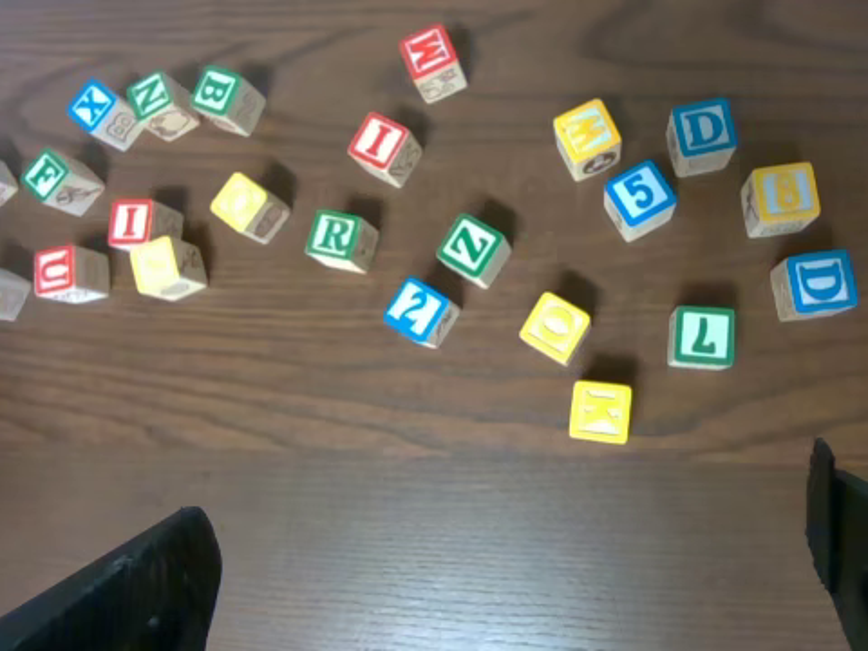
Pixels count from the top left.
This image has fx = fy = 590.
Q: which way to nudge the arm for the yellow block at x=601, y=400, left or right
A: right
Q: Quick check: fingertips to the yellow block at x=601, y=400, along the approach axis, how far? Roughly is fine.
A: 8 in
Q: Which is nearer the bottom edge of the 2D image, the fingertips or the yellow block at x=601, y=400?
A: the fingertips
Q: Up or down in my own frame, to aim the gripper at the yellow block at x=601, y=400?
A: down
